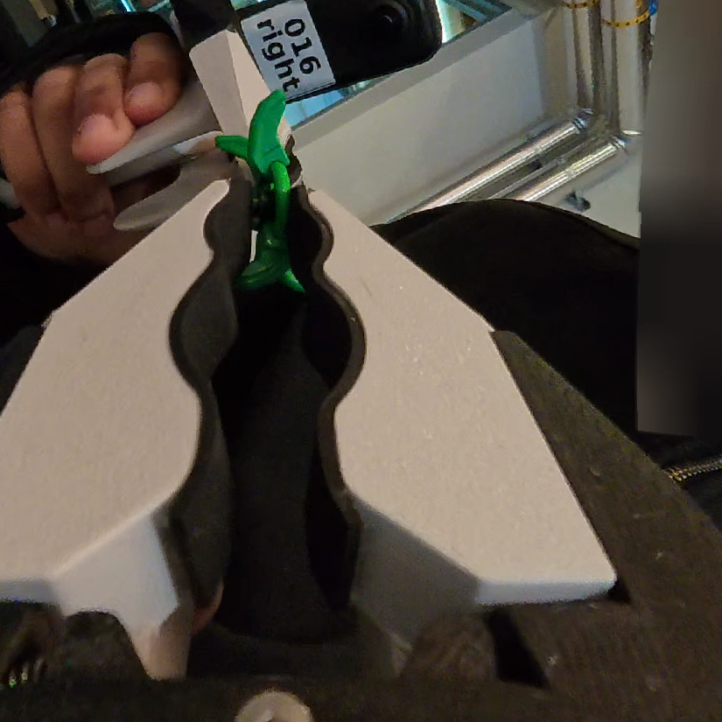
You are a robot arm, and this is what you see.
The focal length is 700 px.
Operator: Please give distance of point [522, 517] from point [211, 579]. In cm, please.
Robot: about 3.4 cm
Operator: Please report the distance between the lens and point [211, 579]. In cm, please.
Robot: about 8.1 cm
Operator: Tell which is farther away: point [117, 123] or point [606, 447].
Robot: point [117, 123]
